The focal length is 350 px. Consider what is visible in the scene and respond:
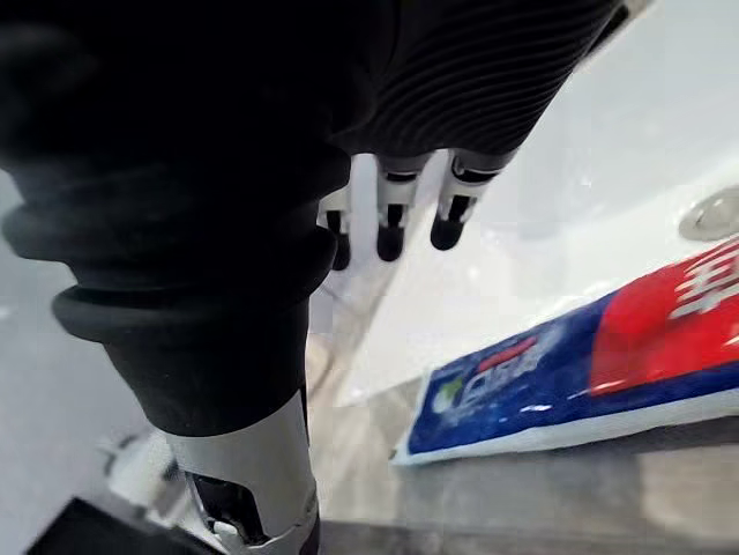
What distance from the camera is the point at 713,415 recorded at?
0.109 meters

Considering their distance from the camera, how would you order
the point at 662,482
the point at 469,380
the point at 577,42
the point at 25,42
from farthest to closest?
1. the point at 469,380
2. the point at 662,482
3. the point at 577,42
4. the point at 25,42

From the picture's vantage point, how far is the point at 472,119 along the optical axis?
72 millimetres

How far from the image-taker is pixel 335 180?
62mm

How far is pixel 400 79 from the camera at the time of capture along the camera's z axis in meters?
0.061

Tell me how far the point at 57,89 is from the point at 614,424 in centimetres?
16.6

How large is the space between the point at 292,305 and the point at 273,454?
42 mm

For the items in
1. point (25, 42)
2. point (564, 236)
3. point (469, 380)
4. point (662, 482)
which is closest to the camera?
point (25, 42)

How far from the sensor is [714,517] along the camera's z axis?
12.3 cm

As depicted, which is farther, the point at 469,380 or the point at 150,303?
the point at 469,380

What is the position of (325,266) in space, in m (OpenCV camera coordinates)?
(-0.007, -0.005, 0.068)

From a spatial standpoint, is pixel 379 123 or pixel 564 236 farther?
pixel 564 236

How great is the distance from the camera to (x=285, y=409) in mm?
77

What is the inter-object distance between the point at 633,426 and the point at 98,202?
0.526 feet

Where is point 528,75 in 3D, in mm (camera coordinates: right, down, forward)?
(30, -39, 64)

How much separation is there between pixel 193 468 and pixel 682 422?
0.485 ft

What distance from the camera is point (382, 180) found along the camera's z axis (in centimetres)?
13.6

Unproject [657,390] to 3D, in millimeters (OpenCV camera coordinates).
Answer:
(97, 32, 115)

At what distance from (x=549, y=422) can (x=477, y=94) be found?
5.21 inches

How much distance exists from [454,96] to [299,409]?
0.245 feet

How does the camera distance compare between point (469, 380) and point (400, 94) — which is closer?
point (400, 94)

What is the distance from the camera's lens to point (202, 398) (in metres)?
0.064

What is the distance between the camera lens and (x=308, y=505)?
0.340 feet
